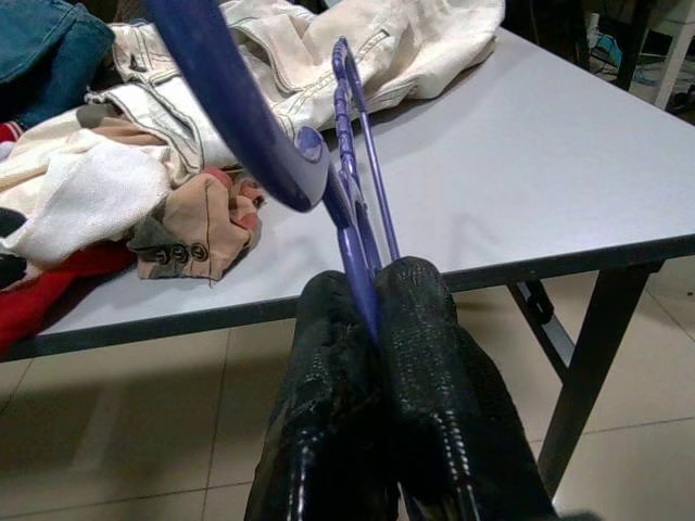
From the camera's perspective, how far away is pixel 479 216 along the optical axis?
0.919ft

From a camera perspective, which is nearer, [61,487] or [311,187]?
[311,187]

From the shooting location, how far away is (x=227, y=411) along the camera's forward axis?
0.929 meters

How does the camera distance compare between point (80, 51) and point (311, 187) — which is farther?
point (80, 51)

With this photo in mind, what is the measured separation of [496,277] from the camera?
25.2 centimetres

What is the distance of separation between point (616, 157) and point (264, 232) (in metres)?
0.248

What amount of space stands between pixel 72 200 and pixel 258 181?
207 mm

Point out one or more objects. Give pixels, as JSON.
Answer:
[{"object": "hanger", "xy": [234, 103]}]

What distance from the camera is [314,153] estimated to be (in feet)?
0.236

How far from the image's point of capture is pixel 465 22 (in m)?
0.429

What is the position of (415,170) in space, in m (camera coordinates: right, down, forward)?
(0.049, -0.062, 0.324)

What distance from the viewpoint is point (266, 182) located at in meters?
0.065

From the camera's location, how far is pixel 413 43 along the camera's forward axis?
0.373 meters

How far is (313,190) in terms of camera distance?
2.61 inches

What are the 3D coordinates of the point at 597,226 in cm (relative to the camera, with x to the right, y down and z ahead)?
(14.7, -1.7, 25.9)

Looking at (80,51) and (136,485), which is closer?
(80,51)

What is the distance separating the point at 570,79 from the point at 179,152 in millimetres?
358

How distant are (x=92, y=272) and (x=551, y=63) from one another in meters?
0.445
